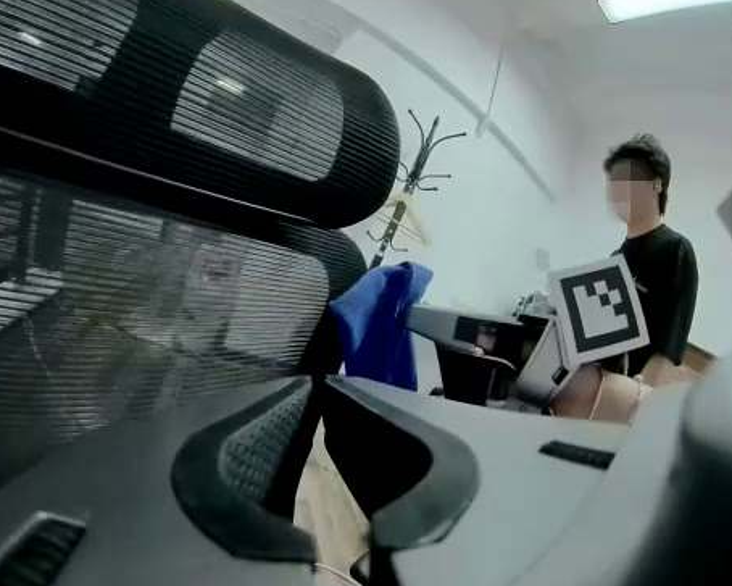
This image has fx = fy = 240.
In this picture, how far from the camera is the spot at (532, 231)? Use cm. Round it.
203 centimetres

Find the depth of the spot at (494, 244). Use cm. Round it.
186 centimetres

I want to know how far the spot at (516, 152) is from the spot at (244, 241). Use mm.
2211 millimetres

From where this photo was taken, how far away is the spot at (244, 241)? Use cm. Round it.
17 centimetres

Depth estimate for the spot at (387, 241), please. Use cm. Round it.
124 centimetres

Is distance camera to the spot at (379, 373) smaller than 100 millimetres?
No

